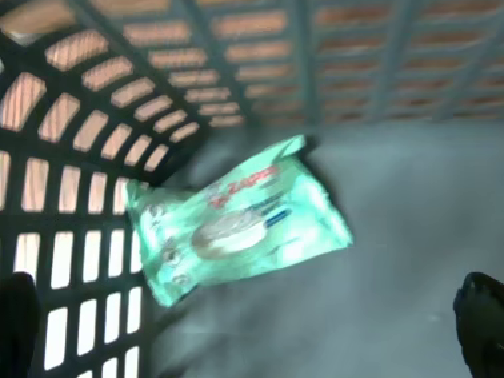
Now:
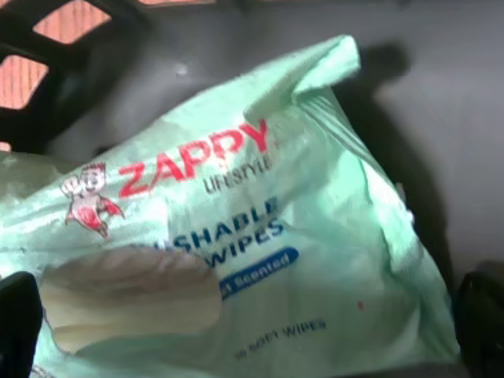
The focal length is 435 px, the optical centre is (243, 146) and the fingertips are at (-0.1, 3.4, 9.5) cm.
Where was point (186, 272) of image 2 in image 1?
[252, 220]
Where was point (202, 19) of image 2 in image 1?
[233, 128]
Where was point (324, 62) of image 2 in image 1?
[292, 145]
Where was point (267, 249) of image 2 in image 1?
[279, 210]
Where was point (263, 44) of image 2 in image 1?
[262, 137]
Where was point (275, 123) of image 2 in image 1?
[280, 166]
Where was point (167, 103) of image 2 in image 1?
[219, 163]
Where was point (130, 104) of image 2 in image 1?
[200, 164]
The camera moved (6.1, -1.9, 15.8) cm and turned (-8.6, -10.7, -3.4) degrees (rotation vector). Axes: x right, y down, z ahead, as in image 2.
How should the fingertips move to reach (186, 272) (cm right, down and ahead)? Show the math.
Match in image 1: (252, 220)
Lens distortion: small
With the camera's turn undone = (252, 220) rotated by (8.6, 10.7, 3.4) degrees = (331, 158)
Disparity in x = 331 - 186 = 145 px
Pixels from centre = 331 - 243 = 88 px
Depth = (focal length * move right - pixels from centre * move ahead) / disparity = (435 * 6.1 - 88 * 15.8) / 145 = (2653.5 - 1390.4) / 145 = 1263.1 / 145 = 8.7 cm
Right of the camera = (x - centre x) * depth / focal length = (186 - 243) * 8.7 / 435 = -1.1 cm
Down from the camera = (y - centre y) * depth / focal length = (272 - 146) * 8.7 / 435 = 2.5 cm
From the fingertips = (right, down, depth) - fingertips = (-1.1, 2.5, 8.7) - (-0.1, 3.4, 9.5) = (-1.0, -0.9, -0.8) cm
Would the fingertips close on that exact spot? maybe
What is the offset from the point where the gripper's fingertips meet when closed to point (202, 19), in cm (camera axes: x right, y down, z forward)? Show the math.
Match in image 1: (233, 128)
Lens distortion: small
With the camera's turn undone = (233, 128) rotated by (8.6, 10.7, 3.4) degrees = (319, 63)
Disparity in x = 319 - 202 = 117 px
Pixels from centre = 319 - 243 = 76 px
Depth = (focal length * move right - pixels from centre * move ahead) / disparity = (435 * 6.1 - 76 * 15.8) / 117 = (2653.5 - 1200.8) / 117 = 1452.7 / 117 = 12.4 cm
Right of the camera = (x - centre x) * depth / focal length = (202 - 243) * 12.4 / 435 = -1.2 cm
Down from the camera = (y - centre y) * depth / focal length = (19 - 146) * 12.4 / 435 = -3.6 cm
From the fingertips = (right, down, depth) - fingertips = (-1.2, -3.6, 12.4) - (-0.1, 3.4, 9.5) = (-1.1, -7.0, 2.9) cm
Would the fingertips close on that exact spot? no
